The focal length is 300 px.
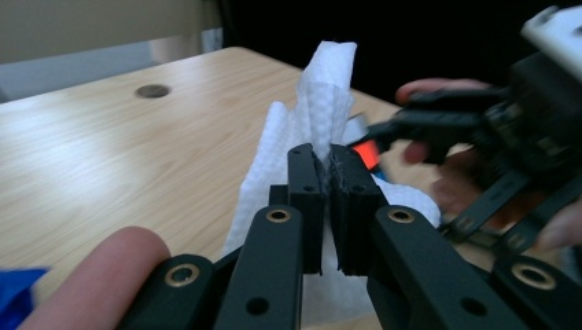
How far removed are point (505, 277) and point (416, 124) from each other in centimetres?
14.7

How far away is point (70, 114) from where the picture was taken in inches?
14.73

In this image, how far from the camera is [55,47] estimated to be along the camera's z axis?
4.275ft

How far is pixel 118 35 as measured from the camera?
1487mm

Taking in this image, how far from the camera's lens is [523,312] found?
0.171ft

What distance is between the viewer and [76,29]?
1333 millimetres

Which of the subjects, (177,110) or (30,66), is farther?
(30,66)

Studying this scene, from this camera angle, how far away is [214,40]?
190.4 cm

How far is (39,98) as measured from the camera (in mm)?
398

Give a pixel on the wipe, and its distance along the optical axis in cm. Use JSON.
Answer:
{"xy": [323, 90], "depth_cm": 12.6}

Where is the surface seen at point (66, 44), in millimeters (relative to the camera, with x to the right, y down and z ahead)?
(-1011, -542, 1331)

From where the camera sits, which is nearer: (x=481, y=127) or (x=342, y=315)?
(x=342, y=315)

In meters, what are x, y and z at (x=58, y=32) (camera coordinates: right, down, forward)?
(-1.011, -0.577, 1.285)

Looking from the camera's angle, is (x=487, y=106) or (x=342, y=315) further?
(x=487, y=106)

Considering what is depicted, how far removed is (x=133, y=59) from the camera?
164.8 centimetres

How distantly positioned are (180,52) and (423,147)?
1.974 metres

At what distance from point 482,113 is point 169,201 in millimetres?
258

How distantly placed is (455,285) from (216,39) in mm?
2090
